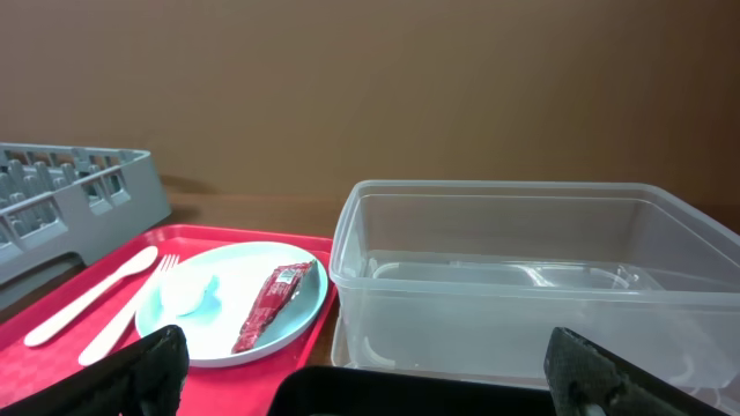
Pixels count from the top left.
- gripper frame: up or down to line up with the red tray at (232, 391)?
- In the gripper's own frame, the vertical direction toward the red tray at (232, 391) is down.
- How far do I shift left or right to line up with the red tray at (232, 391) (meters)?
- Something like 0.106 meters to the left.
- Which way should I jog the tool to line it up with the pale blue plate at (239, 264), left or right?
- My answer: left.
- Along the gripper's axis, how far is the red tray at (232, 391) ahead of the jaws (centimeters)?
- It's 13.4 centimeters.
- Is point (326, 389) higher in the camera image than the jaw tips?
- No.
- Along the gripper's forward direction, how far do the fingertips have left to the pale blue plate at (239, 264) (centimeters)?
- It's 30.3 centimeters.
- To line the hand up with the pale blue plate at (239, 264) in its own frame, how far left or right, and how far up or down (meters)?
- You'd move 0.152 meters to the left and 0.175 meters down.
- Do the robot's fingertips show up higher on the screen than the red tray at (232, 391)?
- Yes.
